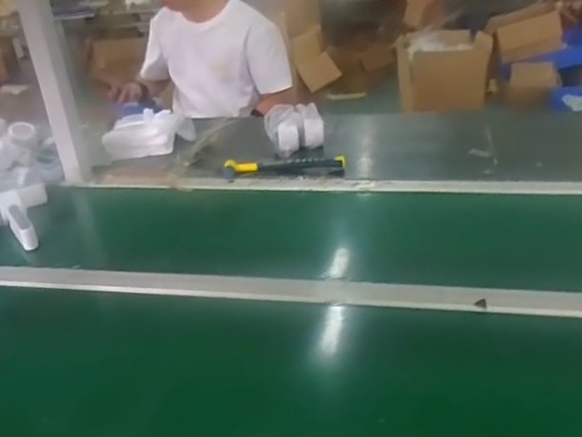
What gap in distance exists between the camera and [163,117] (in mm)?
1293

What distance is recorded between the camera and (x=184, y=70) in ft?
5.68

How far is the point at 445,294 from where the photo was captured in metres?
0.77

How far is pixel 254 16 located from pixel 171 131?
0.55 meters

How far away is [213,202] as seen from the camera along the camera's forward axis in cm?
150.8

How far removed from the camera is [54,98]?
106.1 centimetres

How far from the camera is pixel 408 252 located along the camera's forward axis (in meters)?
1.48

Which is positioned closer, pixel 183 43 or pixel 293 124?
pixel 293 124

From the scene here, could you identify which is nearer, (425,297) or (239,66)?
(425,297)

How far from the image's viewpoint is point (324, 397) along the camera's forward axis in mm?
913

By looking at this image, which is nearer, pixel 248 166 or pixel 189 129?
pixel 248 166

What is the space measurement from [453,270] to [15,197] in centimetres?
99.9

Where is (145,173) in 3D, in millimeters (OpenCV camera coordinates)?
(-298, -92, 1145)

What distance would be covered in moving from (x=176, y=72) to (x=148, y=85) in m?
0.12

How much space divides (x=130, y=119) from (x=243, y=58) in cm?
49.1

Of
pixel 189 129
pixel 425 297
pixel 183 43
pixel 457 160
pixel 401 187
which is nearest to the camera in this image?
pixel 425 297

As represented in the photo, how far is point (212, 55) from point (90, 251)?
2.519ft

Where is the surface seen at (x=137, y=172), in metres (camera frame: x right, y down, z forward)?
(-0.318, -0.095, 1.158)

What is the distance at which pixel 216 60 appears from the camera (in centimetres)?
170.6

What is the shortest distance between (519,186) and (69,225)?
898mm

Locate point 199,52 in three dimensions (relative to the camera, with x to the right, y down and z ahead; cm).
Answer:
(-27.8, -50.2, 169.8)

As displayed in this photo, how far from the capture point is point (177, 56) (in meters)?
1.72

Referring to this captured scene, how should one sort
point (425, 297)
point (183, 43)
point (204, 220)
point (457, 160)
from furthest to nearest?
point (183, 43) > point (204, 220) > point (457, 160) > point (425, 297)
